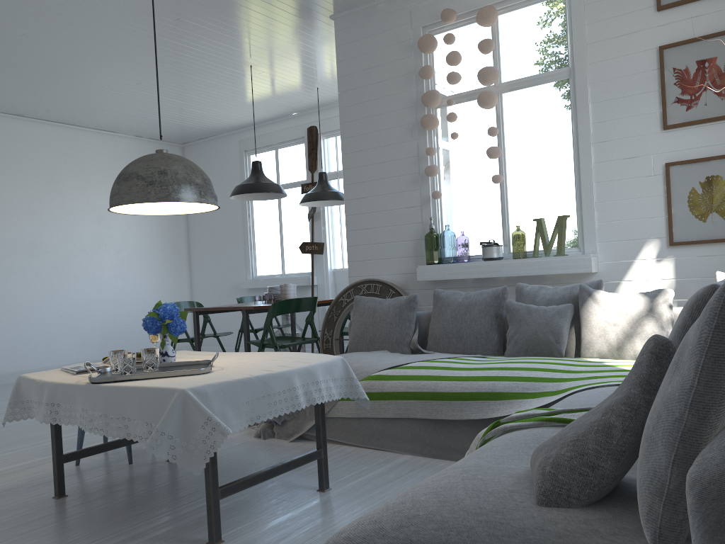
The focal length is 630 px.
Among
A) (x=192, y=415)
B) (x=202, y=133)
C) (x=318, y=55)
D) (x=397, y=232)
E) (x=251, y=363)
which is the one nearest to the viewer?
(x=192, y=415)

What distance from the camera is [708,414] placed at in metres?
1.20

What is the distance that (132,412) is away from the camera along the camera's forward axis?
285cm

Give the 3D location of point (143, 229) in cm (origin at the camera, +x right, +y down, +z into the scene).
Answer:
(-360, -89, 1031)

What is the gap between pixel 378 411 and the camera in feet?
13.5

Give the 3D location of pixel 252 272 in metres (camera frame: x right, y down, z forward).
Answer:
(-1.78, -0.18, 10.16)

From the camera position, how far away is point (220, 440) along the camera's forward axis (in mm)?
2695

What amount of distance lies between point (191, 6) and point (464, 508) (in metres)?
5.38

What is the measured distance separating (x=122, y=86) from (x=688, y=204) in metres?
6.49

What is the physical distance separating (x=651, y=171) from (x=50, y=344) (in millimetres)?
8102

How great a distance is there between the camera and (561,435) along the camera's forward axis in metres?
1.67

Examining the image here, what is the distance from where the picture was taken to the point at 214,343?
10729 mm

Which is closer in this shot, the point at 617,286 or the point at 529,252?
the point at 617,286

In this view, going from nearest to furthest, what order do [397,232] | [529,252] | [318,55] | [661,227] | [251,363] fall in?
[251,363], [661,227], [529,252], [397,232], [318,55]

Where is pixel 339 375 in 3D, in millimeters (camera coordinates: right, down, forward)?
(-129, 513, 3515)

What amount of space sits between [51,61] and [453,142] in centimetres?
453

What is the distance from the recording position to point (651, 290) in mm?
4491

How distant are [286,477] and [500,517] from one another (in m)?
2.33

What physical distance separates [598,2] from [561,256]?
188cm

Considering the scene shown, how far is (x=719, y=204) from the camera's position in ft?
13.8

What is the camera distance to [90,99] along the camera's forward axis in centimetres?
818

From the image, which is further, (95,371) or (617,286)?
(617,286)

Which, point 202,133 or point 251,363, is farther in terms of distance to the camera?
point 202,133
